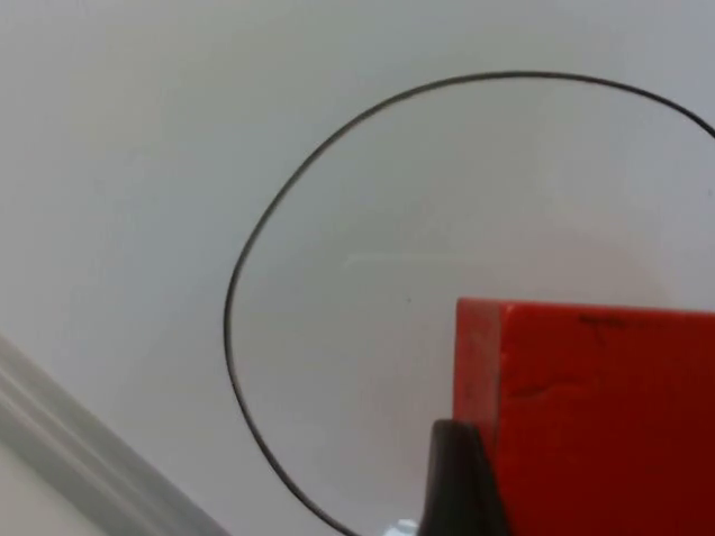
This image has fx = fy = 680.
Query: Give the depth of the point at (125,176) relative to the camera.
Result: 153 mm
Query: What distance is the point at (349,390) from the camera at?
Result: 150 mm
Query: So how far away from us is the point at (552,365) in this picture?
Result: 95 mm
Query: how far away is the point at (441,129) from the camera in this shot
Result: 153 mm
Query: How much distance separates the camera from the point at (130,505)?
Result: 148 mm
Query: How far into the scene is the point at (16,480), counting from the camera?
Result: 153 mm
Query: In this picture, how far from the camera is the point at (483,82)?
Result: 154 mm
